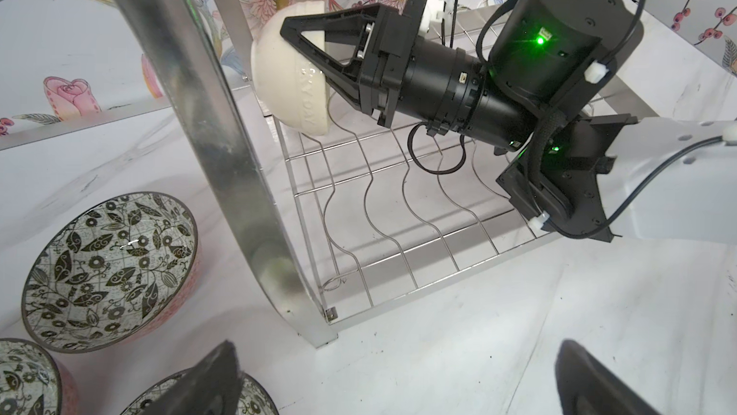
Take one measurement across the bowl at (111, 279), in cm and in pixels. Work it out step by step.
True span ≈ 10.4 cm
Edges: (89, 209), (129, 336)
Apparent span = √((129 - 89)² + (336 - 209)²) = 133 px
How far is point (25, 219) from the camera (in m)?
0.323
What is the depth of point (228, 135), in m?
0.127
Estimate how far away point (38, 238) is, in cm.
31.3
